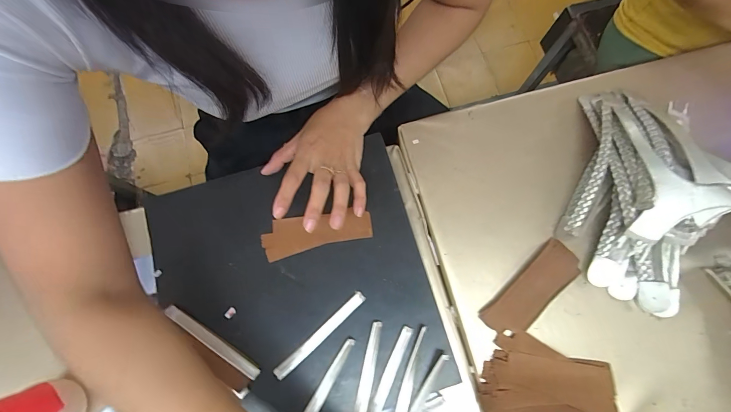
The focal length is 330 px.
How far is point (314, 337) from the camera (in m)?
0.360
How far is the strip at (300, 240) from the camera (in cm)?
39.3
